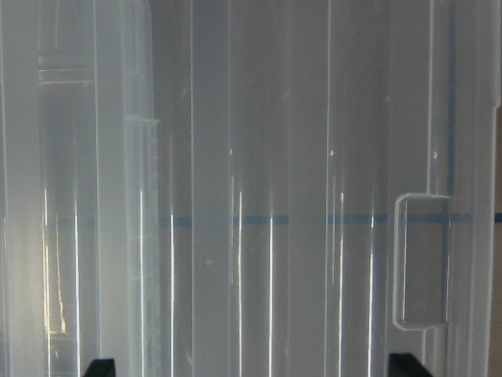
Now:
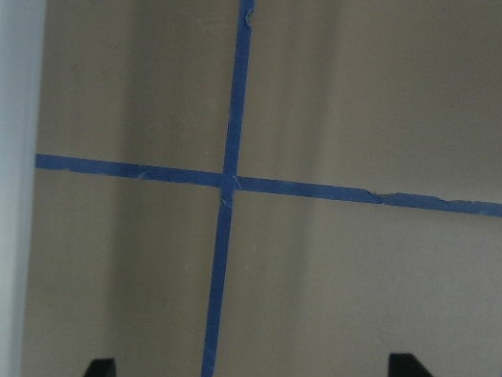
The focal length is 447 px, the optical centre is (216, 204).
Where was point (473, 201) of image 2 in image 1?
out of view
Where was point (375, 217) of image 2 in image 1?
out of view
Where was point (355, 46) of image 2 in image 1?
out of view
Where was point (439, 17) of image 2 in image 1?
out of view
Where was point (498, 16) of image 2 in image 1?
out of view
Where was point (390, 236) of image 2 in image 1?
out of view
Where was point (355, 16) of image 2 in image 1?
out of view
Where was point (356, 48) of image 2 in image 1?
out of view
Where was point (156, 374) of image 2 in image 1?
hidden
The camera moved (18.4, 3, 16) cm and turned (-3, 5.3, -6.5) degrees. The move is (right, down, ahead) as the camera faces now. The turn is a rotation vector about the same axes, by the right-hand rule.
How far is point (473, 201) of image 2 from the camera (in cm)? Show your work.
Match in image 1: out of view, so can't triangulate
Depth by eye ≈ 33.4 cm
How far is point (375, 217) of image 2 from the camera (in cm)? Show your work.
Match in image 1: out of view, so can't triangulate
Depth by eye ≈ 33.2 cm
